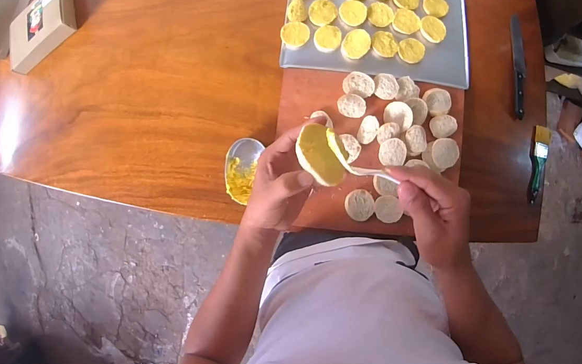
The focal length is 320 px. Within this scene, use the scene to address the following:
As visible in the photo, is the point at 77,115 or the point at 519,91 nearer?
the point at 519,91

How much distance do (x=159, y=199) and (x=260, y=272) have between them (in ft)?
1.418

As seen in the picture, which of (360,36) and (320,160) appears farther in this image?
(360,36)

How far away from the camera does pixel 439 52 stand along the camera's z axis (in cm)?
67.7

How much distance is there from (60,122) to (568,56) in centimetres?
176.1

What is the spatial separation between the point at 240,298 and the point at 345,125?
0.432 meters

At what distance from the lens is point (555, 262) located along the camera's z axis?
1341mm

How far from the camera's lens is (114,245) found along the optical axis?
1.590 metres

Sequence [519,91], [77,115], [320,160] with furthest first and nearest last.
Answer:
[77,115], [519,91], [320,160]

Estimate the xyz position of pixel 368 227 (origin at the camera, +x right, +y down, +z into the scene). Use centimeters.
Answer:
(16.4, 9.8, 67.1)

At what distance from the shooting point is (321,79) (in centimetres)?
67.5

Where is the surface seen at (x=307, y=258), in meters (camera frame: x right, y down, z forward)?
(0.027, 0.129, 0.534)

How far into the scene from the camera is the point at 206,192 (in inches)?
28.59

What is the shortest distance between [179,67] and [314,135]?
0.544 meters

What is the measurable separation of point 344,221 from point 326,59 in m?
0.370

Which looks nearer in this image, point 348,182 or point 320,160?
point 320,160

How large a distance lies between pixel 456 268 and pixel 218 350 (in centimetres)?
31.3

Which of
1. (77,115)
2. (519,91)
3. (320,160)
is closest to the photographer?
(320,160)

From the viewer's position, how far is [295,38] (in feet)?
2.255

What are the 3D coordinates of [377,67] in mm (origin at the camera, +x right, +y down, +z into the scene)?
(197, -261, 686)

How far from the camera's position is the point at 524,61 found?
641 mm

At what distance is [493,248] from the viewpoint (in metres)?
1.393

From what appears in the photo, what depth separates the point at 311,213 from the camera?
69.0 centimetres
